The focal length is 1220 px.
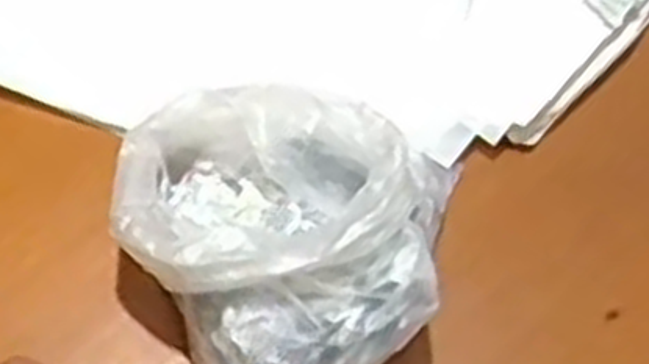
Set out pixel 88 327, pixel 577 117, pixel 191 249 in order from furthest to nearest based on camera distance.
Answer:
pixel 577 117 > pixel 88 327 > pixel 191 249

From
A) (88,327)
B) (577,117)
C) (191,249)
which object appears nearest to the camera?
(191,249)

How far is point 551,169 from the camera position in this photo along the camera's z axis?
30.61 inches

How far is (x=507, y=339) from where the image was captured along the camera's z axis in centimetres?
71.7

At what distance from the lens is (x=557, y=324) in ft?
2.40

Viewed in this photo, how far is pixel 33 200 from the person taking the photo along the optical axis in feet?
2.45

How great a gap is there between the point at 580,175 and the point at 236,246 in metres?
0.25

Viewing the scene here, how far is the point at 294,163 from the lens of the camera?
71.8 cm

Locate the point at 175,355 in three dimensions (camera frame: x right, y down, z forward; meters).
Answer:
(-0.087, 0.101, 0.706)

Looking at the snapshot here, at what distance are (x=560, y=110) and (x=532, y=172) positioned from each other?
0.05 meters

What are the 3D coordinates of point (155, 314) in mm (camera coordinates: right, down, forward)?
(-100, 79, 717)

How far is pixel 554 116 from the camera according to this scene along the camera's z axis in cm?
78.6

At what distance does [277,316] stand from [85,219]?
156 mm

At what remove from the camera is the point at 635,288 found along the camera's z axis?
74.6cm

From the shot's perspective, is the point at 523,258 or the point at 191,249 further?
the point at 523,258

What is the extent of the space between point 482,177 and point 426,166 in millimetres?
37

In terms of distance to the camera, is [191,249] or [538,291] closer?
[191,249]

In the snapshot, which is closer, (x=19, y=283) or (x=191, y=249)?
(x=191, y=249)

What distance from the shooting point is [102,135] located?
0.77 metres

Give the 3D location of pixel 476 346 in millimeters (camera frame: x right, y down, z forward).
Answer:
(87, 95, 711)

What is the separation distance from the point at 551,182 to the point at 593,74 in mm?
84

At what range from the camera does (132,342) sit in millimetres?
711

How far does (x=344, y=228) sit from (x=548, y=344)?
0.508ft
